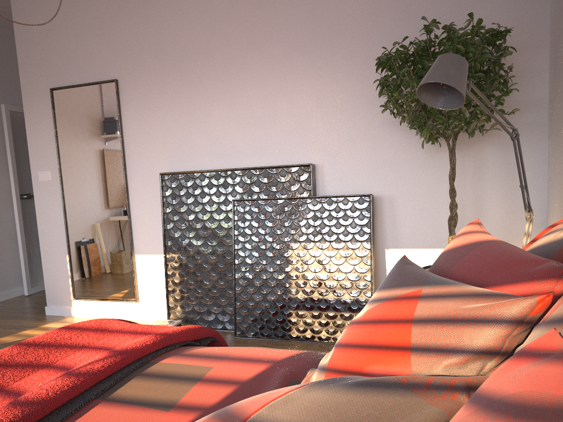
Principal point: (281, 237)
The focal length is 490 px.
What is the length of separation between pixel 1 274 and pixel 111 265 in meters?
1.85

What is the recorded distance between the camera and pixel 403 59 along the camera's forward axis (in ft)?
9.21

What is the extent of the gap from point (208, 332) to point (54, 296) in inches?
119

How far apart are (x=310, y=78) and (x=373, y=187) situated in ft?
2.90

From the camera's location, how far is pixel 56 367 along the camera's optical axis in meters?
1.62

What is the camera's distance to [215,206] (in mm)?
3718

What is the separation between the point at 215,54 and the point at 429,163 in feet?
5.80

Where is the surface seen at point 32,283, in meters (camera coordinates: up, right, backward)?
(-0.52, -2.80, -5.46)

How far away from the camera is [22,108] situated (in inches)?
211

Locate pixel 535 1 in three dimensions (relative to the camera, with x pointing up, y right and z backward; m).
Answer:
(1.42, 1.53, -2.93)

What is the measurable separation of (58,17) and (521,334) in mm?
4349

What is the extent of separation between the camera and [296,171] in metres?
3.48

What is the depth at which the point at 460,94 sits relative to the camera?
6.40ft

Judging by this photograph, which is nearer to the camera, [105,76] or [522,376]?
[522,376]

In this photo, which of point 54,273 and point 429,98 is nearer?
point 429,98

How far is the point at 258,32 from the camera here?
3.52 m

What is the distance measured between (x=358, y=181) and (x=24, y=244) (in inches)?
154

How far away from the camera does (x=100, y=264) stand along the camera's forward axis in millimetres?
4252

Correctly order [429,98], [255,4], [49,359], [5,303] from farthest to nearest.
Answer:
[5,303]
[255,4]
[429,98]
[49,359]

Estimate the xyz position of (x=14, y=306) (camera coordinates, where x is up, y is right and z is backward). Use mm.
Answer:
(-697, -2718, -4948)

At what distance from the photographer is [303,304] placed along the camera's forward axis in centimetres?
342

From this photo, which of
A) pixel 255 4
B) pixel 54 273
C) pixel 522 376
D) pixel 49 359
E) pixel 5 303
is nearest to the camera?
pixel 522 376

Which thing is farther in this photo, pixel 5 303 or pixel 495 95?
pixel 5 303
